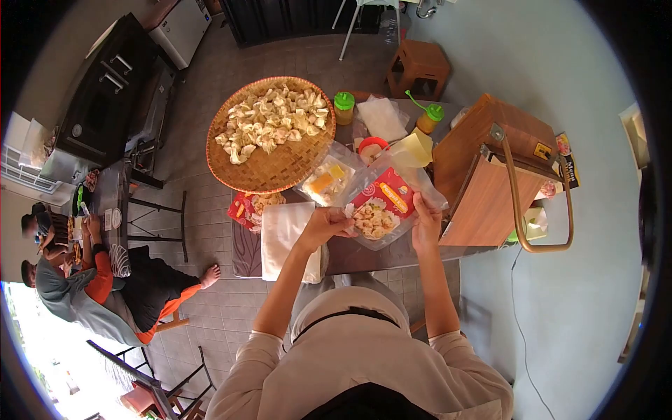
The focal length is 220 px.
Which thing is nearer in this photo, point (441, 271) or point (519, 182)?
point (441, 271)

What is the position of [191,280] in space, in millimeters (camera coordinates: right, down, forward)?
(-868, 411, 1135)

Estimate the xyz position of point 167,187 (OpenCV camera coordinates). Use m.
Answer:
(-1.323, -0.237, 1.413)

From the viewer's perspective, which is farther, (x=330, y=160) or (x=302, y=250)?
(x=330, y=160)

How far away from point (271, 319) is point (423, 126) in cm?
72.5

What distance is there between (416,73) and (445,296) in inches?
50.63

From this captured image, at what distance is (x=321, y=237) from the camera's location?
389mm

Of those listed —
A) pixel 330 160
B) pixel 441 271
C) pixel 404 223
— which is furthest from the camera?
pixel 330 160

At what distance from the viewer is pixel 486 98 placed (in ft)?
1.065

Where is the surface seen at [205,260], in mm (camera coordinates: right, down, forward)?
(-876, 318, 1349)

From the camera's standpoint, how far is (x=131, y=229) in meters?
1.278

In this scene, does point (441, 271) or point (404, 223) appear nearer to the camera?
point (441, 271)

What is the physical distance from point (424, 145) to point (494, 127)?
1.104ft

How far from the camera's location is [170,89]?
54.39 inches

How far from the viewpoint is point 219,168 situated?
2.134 feet

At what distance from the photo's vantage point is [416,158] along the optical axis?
64.0 centimetres

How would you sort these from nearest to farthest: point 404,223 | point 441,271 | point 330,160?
point 441,271 < point 404,223 < point 330,160

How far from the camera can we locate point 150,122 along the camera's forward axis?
118.3 cm

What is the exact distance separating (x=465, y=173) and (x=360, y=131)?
0.364m

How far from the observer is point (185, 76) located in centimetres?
153.6

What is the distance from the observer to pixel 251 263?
2.058ft

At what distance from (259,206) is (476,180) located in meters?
0.620

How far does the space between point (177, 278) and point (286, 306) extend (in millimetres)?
1175
